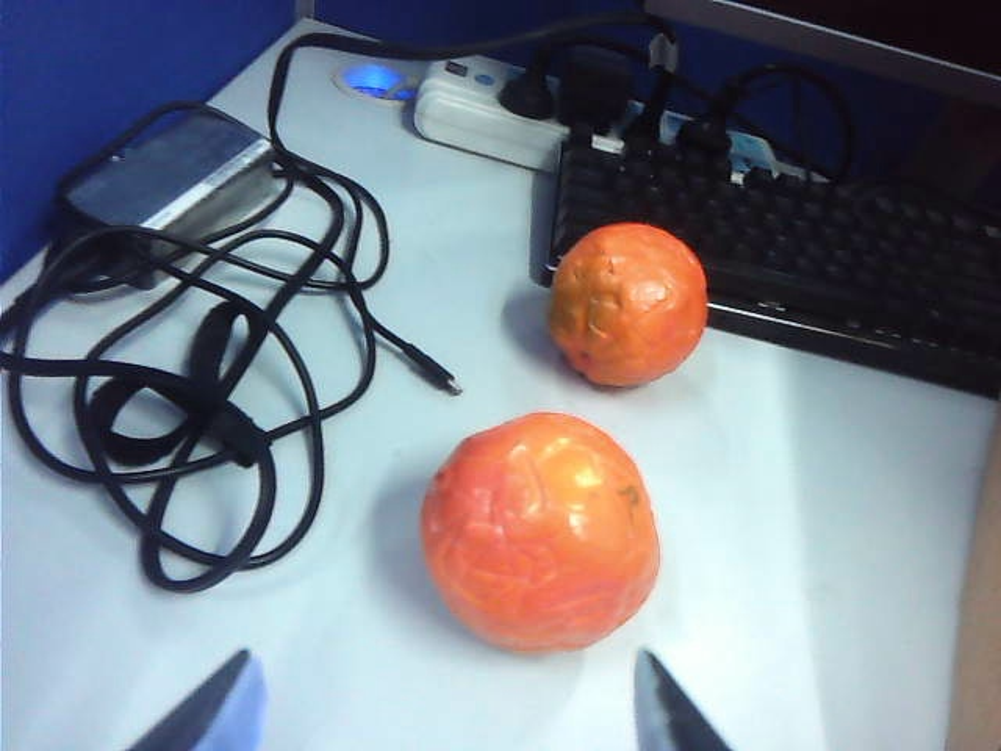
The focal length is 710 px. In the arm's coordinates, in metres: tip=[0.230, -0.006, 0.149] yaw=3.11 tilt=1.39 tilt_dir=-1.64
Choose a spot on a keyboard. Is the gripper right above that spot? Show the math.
Keyboard: at (814, 260)
Going straight down, the gripper lands: below the picture
Offset right in the picture ≈ 0.203 m
Offset up in the picture ≈ 0.319 m
Picture right, in the arm's axes = (cos(yaw), sin(yaw)) = (cos(3.11), sin(3.11)) = (-1.000, 0.032)
Picture up, in the arm's axes = (-sin(yaw), cos(yaw)) = (-0.032, -1.000)
Move = offset right × picture right + offset up × picture up = 0.203 × (-1.000, 0.032) + 0.319 × (-0.032, -1.000) = (-0.213, -0.313) m
New position = tip + move = (0.230, -0.006) + (-0.213, -0.313) = (0.017, -0.319) m
Distance to move = √((-0.213)² + (-0.313)²) = 0.379 m
Lined up (within 0.02 m)? 0.379 ≥ 0.02, so no
